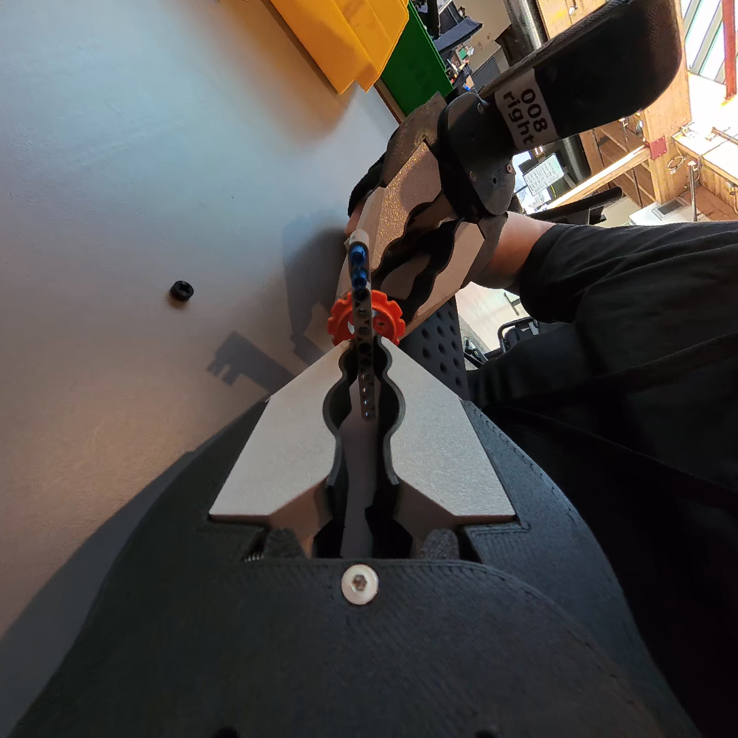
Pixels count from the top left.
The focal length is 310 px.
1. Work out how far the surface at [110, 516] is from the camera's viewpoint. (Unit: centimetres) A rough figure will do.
9 cm
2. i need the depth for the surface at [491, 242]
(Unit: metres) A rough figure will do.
0.21 m
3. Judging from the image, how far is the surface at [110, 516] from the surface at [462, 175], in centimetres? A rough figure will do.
23 cm
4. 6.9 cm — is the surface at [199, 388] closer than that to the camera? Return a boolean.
false
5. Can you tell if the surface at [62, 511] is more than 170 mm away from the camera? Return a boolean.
false
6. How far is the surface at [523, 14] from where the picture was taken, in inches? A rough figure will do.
185 in
